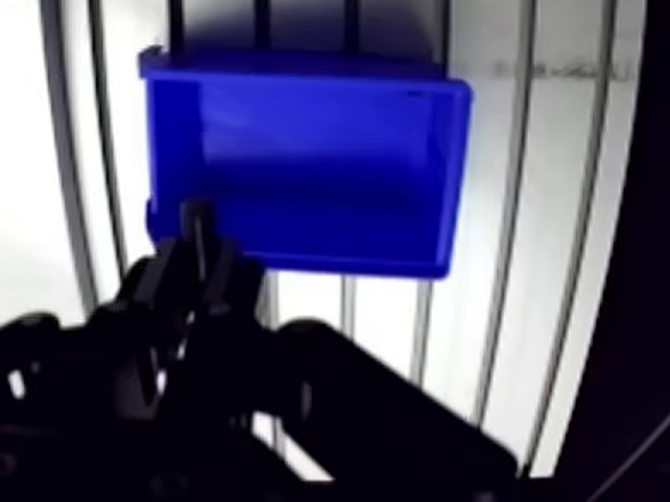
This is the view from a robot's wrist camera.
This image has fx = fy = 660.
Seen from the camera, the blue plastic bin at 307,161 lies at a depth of thirty-nine centimetres.
